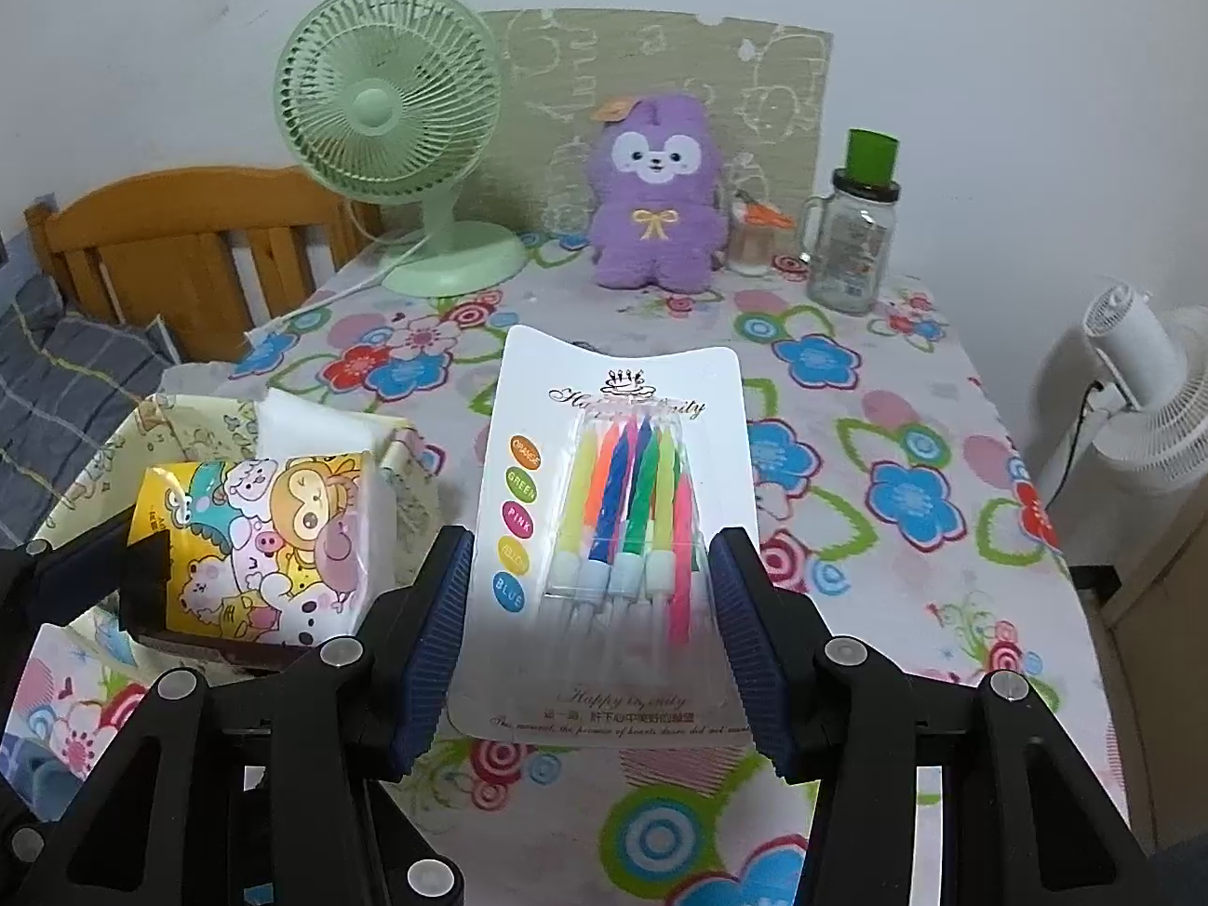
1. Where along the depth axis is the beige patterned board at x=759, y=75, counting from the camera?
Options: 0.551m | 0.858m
0.551m
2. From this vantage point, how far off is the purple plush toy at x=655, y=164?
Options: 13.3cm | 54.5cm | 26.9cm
54.5cm
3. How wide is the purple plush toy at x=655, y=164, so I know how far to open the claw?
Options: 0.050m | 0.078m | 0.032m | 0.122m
0.122m
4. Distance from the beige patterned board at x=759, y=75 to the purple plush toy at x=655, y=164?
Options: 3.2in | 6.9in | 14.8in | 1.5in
6.9in
